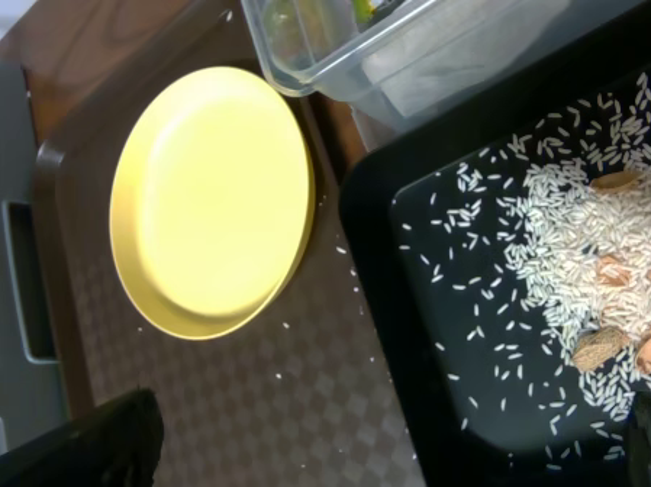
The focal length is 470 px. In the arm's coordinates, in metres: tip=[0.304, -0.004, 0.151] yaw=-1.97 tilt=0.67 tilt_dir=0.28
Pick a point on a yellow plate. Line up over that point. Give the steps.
Yellow plate: pixel (212, 193)
Spot straight below the gripper: (529, 352)
Gap right in the picture ≈ -0.215 m
Gap up in the picture ≈ 0.098 m
Picture right, in the arm's axes = (cos(yaw), sin(yaw)) = (cos(-1.97), sin(-1.97)) = (-0.389, -0.921)
Picture up, in the arm's axes = (-sin(yaw), cos(yaw)) = (0.921, -0.389)
Move = gap right * picture right + gap up * picture up = -0.215 * (-0.389, -0.921) + 0.098 * (0.921, -0.389) = (0.174, 0.160) m
Goal = tip + move = (0.304, -0.004) + (0.174, 0.160) = (0.478, 0.156) m
Length of the move = sqrt(0.174^2 + 0.160^2) = 0.236 m
Lined up before the move (within 0.02 m)? 0.236 >= 0.02, so no
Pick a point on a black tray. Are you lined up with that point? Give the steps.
Black tray: pixel (493, 483)
Spot straight below the gripper: (529, 352)
Gap right in the picture ≈ -0.019 m
Gap up in the picture ≈ -0.066 m
Picture right, in the arm's axes = (cos(yaw), sin(yaw)) = (cos(-1.97), sin(-1.97)) = (-0.389, -0.921)
Picture up, in the arm's axes = (-sin(yaw), cos(yaw)) = (0.921, -0.389)
Move = gap right * picture right + gap up * picture up = -0.019 * (-0.389, -0.921) + (-0.066) * (0.921, -0.389) = (-0.053, 0.043) m
Goal = tip + move = (0.304, -0.004) + (-0.053, 0.043) = (0.251, 0.039) m
Length of the move = sqrt((-0.053)^2 + 0.043^2) = 0.068 m
Lined up (within 0.02 m)? 0.068 >= 0.02, so no
